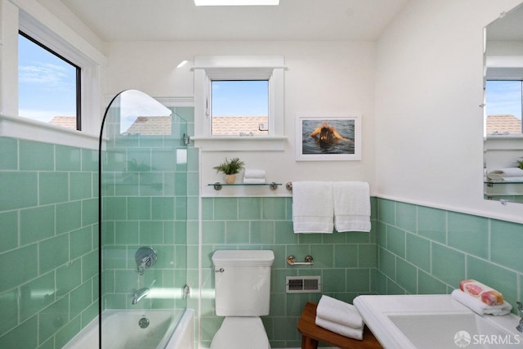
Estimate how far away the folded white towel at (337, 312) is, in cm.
148.1
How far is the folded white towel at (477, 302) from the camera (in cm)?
88.8
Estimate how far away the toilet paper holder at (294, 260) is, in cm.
186.8
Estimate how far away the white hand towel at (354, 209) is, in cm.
176.5
